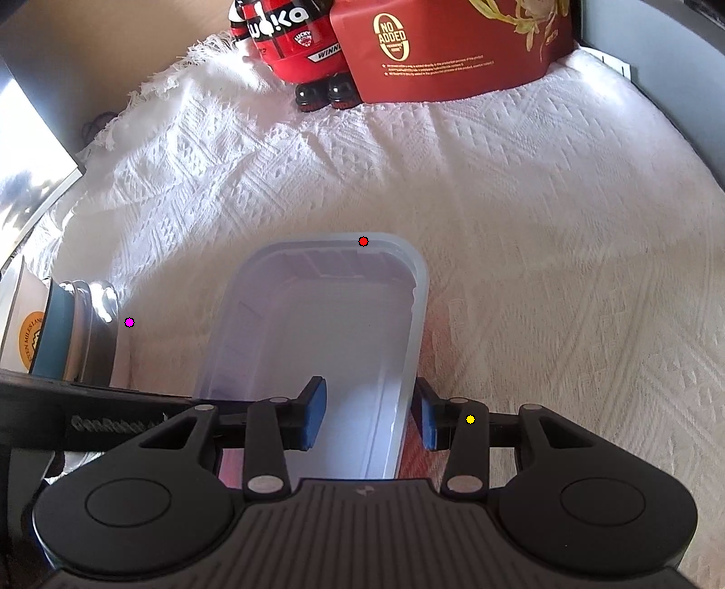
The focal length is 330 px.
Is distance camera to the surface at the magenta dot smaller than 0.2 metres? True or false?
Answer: False
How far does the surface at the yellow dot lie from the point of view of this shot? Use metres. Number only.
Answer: 0.081
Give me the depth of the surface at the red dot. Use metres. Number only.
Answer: 0.149
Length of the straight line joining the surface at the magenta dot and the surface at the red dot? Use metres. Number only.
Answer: 0.257
